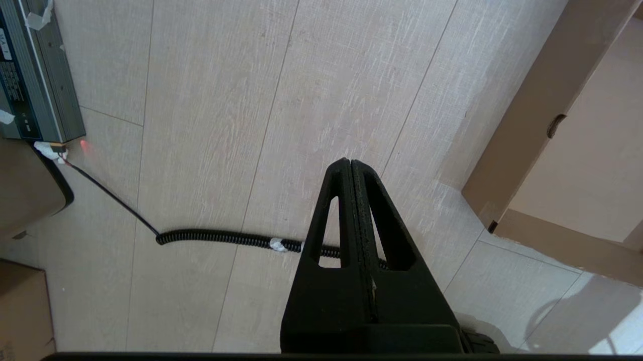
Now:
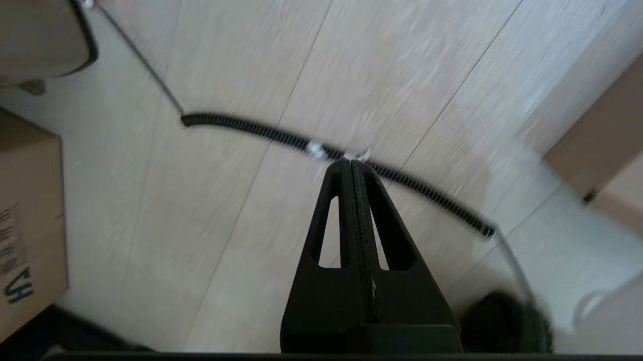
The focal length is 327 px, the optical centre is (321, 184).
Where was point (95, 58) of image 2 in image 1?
[71, 201]
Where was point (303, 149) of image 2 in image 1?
[267, 246]
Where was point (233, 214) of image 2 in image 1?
[217, 308]
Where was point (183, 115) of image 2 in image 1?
[157, 235]
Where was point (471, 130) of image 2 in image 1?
[397, 208]
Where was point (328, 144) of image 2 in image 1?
[287, 239]
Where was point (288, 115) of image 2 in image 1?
[249, 221]
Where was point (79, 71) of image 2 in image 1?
[56, 214]
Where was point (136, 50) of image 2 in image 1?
[108, 189]
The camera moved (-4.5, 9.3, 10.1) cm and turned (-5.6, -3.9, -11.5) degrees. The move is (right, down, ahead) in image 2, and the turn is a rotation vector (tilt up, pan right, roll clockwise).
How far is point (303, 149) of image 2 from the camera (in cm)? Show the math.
Match in image 1: (267, 246)
Lens distortion: small
With the camera's turn undone = (267, 246) rotated by (5.6, 3.9, 11.5) degrees = (282, 204)
Shift in y = 204 - 149 = 55 px
Pixels from centre = 204 - 184 = 20 px
Depth = (focal length · move down - pixels from centre · move ahead) / shift = (327 · 9.3 - 20 · 10.1) / 55 = (3041.1 - 202) / 55 = 2839.1 / 55 = 51.6 cm
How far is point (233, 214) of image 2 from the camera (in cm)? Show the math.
Match in image 1: (217, 308)
Lens distortion: small
With the camera's turn undone = (217, 308) rotated by (5.6, 3.9, 11.5) degrees = (225, 251)
Shift in y = 251 - 214 = 37 px
Pixels from centre = 251 - 184 = 67 px
Depth = (focal length · move down - pixels from centre · move ahead) / shift = (327 · 9.3 - 67 · 10.1) / 37 = (3041.1 - 676.7) / 37 = 2364.4 / 37 = 63.9 cm
